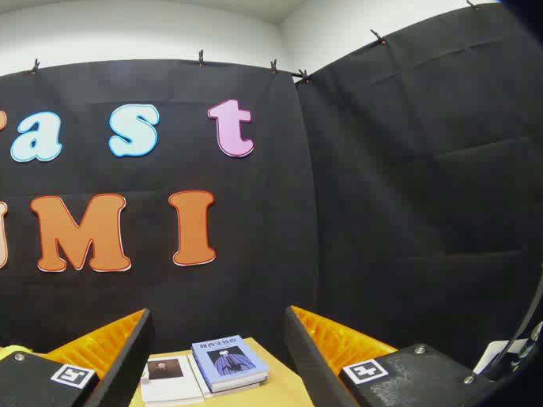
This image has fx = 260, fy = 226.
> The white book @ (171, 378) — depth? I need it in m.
The depth of the white book @ (171, 378) is 0.544m.
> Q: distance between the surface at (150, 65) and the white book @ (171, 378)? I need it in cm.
The segment joining the surface at (150, 65) and the white book @ (171, 378) has a length of 139.7cm.
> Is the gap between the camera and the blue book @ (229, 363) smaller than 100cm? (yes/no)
yes
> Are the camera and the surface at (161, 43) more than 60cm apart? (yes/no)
yes
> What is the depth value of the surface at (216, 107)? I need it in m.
The surface at (216, 107) appears at a camera distance of 1.031m.
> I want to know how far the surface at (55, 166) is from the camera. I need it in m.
Along the camera's viewing axis, the surface at (55, 166) is 0.694m out.
